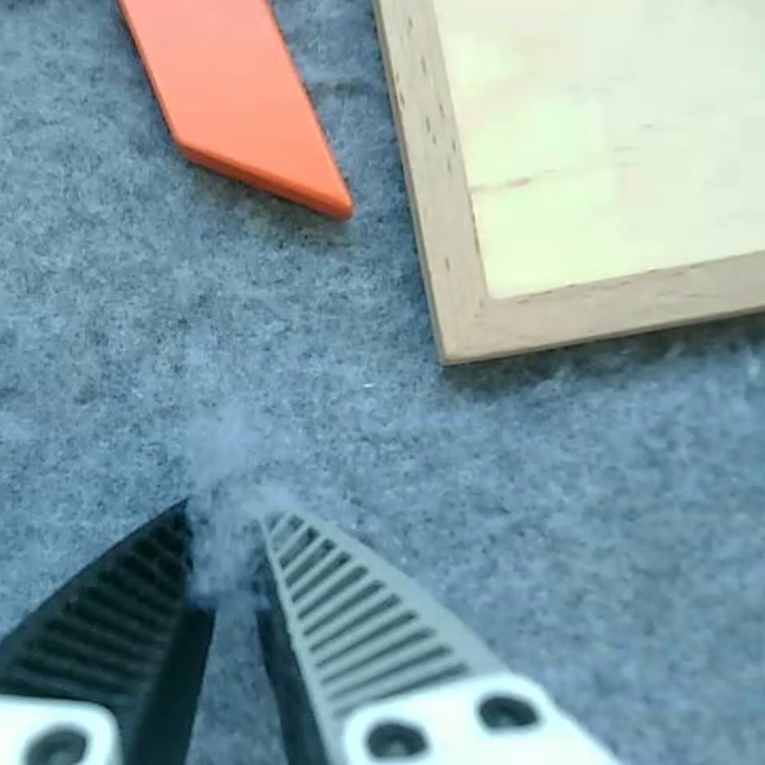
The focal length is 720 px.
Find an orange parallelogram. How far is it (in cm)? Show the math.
Pixel: (235, 86)
Endpoints: (172, 135), (301, 81)
Size in pixels = √((301 - 172)² + (135 - 81)²) = 140 px
Actual size ≈ 2.5 cm
Distance from the camera = focal length × actual size / size in pixels = 720 × 2.5 / 140 = 12.9 cm
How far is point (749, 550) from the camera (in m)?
0.121
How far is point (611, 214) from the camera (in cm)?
12.6
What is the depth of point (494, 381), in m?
0.127
